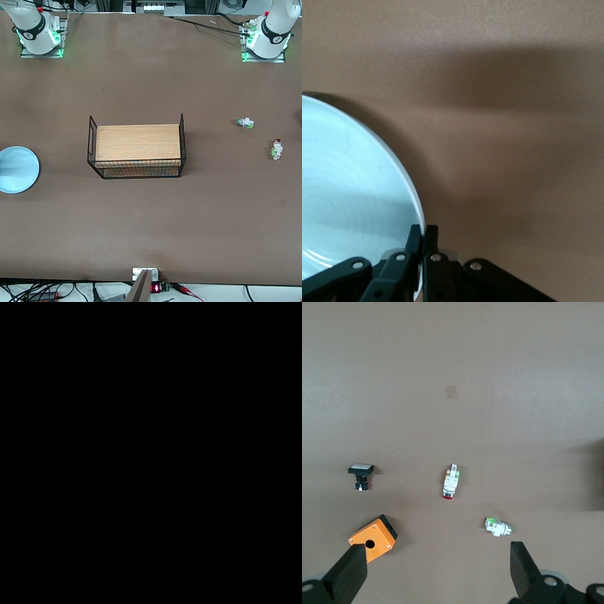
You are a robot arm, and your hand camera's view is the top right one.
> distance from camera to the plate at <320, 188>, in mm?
~175 mm
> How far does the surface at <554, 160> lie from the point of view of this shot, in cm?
~14.7 cm
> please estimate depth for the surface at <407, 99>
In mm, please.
~148 mm
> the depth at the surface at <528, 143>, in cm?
~14.6 cm
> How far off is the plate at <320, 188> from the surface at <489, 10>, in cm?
~16.2 cm
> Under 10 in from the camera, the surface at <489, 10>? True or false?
true
